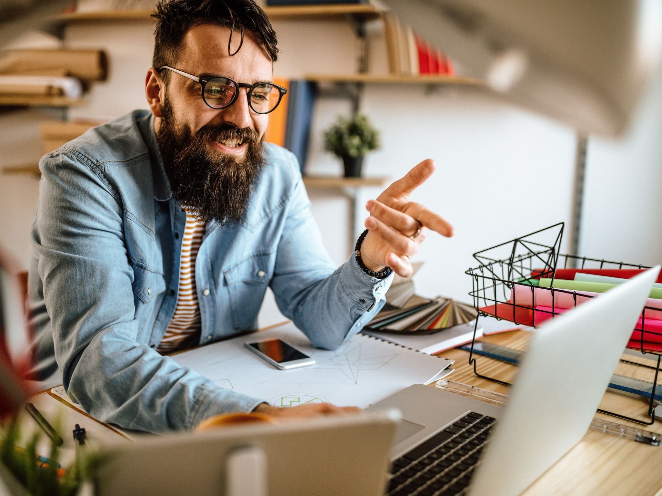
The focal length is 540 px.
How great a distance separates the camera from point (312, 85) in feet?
7.89

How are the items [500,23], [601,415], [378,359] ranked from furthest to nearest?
[378,359], [601,415], [500,23]

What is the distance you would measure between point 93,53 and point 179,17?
1.85m

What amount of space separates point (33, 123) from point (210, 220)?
7.16ft

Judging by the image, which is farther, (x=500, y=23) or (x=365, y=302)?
(x=365, y=302)

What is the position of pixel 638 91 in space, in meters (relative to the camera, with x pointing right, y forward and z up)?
(0.16, 0.27, 0.08)

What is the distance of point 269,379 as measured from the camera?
2.94ft

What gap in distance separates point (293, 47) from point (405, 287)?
1.59m

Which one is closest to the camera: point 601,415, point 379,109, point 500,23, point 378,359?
point 500,23

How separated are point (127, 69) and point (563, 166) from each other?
2.14m

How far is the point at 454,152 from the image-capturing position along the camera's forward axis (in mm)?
2342

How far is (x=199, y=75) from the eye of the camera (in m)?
1.10

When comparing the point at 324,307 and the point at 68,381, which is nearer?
the point at 68,381

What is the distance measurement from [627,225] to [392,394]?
1.62 metres

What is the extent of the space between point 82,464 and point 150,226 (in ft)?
2.22

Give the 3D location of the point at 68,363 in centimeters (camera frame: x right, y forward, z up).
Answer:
(-41, 84, -18)

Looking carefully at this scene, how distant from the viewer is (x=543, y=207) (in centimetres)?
222

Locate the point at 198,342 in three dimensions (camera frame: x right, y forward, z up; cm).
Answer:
(-31, 127, -22)

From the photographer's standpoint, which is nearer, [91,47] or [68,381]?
[68,381]

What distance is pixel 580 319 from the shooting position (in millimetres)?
468

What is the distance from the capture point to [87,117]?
283 centimetres

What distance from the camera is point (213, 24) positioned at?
1.08 metres

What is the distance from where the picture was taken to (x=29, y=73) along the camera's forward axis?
262 cm
